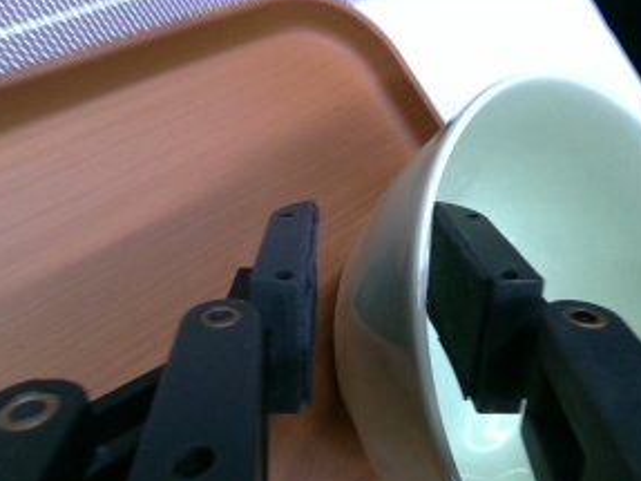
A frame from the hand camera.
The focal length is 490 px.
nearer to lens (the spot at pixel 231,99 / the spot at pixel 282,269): The spot at pixel 282,269
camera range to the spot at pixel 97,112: 4.9 inches
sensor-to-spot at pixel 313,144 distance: 6.0 inches
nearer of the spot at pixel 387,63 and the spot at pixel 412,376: The spot at pixel 412,376
